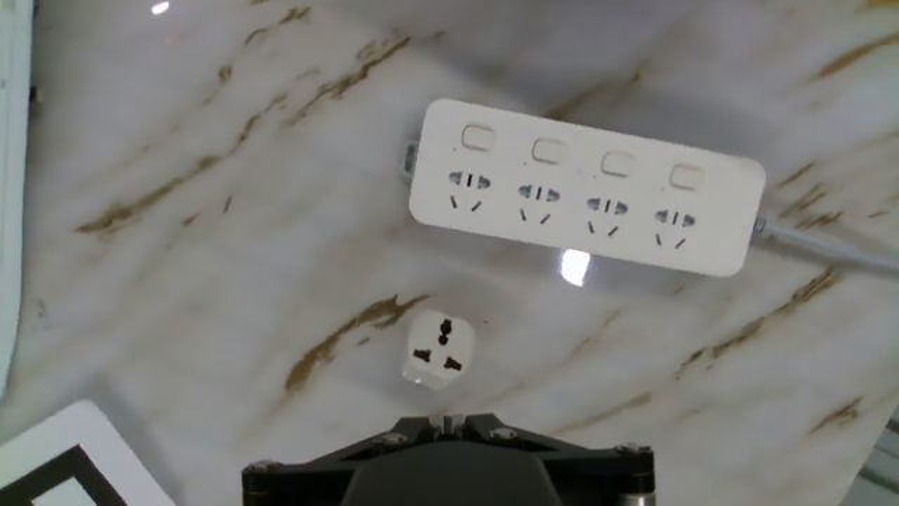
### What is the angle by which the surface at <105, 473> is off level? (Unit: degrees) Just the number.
3

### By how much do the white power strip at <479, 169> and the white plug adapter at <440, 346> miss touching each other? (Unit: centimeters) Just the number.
5

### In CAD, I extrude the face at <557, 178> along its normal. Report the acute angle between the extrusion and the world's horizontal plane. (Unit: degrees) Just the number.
89

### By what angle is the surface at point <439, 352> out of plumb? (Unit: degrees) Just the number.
60

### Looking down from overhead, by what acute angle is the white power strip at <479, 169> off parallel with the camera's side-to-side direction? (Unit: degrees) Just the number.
11

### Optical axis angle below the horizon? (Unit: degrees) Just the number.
80

